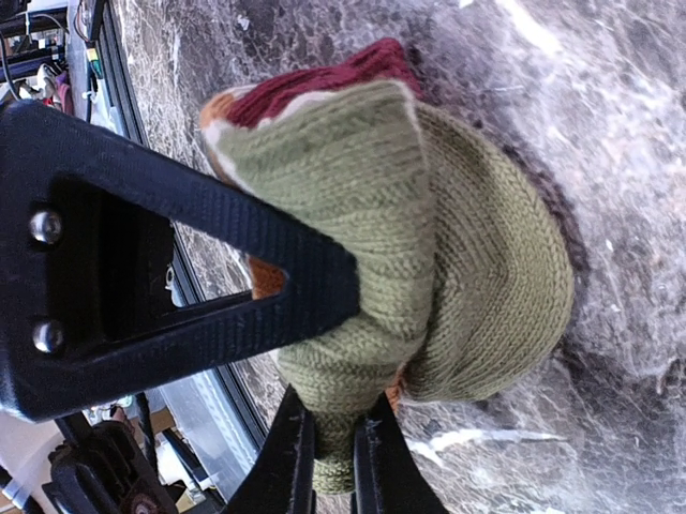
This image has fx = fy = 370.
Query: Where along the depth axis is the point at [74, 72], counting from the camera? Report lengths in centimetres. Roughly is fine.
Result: The point at [74, 72] sits about 43 centimetres away.
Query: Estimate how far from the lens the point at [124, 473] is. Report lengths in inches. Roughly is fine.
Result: It's roughly 4 inches from the lens.
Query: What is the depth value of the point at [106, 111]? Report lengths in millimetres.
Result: That's 281 millimetres.
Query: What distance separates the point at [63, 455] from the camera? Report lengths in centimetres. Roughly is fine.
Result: Depth: 8 centimetres.
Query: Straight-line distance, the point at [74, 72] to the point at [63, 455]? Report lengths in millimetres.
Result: ~591 millimetres
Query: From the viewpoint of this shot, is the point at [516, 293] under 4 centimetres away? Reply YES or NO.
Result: NO
